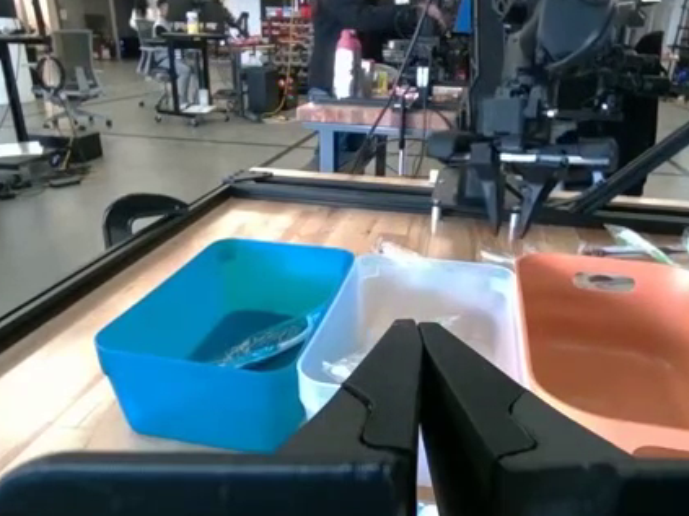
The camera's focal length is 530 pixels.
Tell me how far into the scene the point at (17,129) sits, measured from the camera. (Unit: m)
3.776
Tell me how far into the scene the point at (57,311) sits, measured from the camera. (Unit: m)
0.497
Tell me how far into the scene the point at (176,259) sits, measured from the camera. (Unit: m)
0.615
